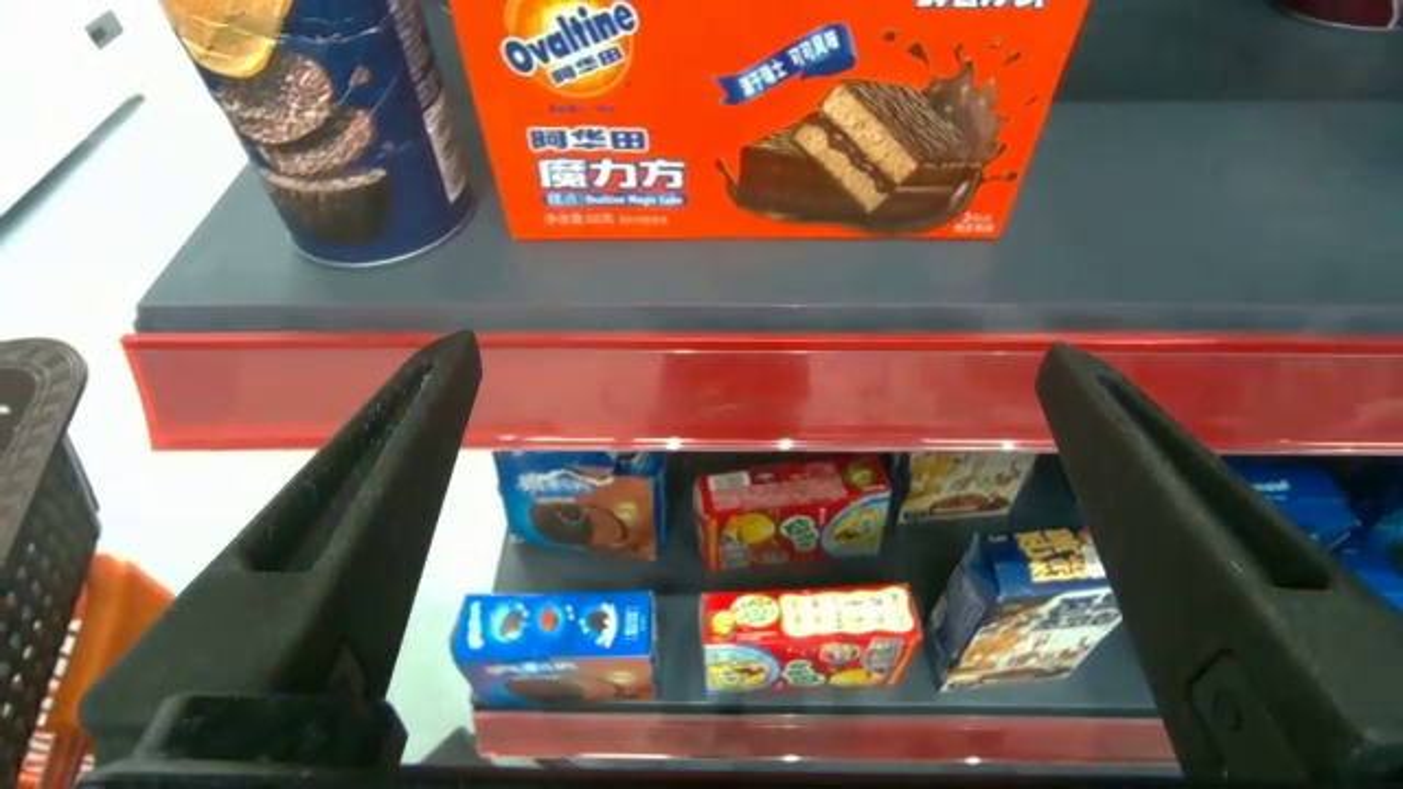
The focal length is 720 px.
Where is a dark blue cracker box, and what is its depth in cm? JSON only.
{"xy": [553, 649], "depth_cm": 48.3}
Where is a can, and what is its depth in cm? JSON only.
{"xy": [318, 69], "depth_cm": 20.4}
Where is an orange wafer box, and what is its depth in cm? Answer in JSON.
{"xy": [724, 119], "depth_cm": 22.0}
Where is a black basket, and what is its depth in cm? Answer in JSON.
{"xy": [47, 494], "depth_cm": 25.9}
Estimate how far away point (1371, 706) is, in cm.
6.5
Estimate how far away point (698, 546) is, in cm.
62.5
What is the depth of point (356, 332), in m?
0.240
